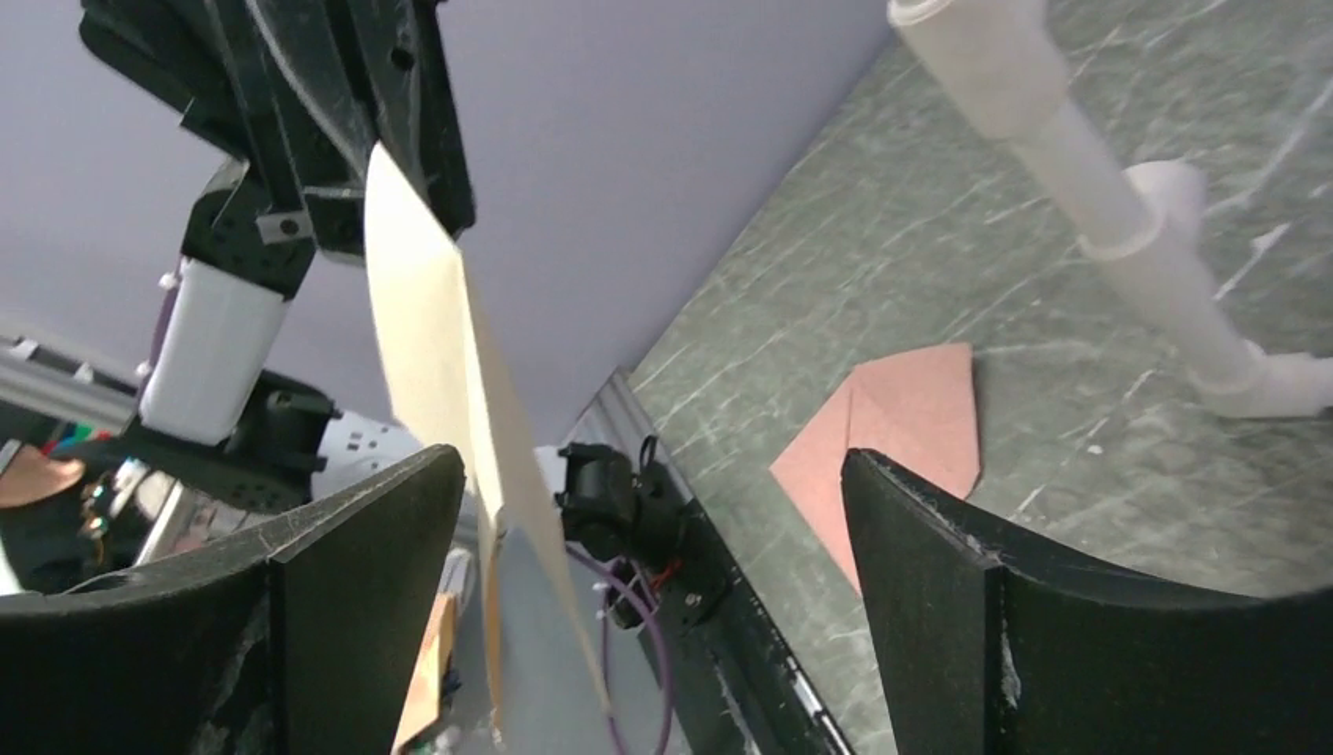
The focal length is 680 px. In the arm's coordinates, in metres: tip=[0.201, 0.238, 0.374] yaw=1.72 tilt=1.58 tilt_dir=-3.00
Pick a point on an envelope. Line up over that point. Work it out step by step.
Envelope: pixel (899, 409)
Spot straight below the gripper: (1172, 742)
Offset right in the picture ≈ -0.094 m
Offset up in the picture ≈ 0.259 m
Picture right, in the arm's axes = (cos(yaw), sin(yaw)) = (cos(1.72), sin(1.72)) = (-0.149, 0.989)
Picture up, in the arm's axes = (-sin(yaw), cos(yaw)) = (-0.989, -0.149)
Move = offset right · picture right + offset up · picture up = -0.094 · (-0.149, 0.989) + 0.259 · (-0.989, -0.149) = (-0.242, -0.132) m
Target = tip + move = (0.201, 0.238) + (-0.242, -0.132) = (-0.041, 0.106) m
Length of the move = √((-0.242)² + (-0.132)²) = 0.276 m
Already lined up (within 0.02 m)? 0.276 ≥ 0.02, so no
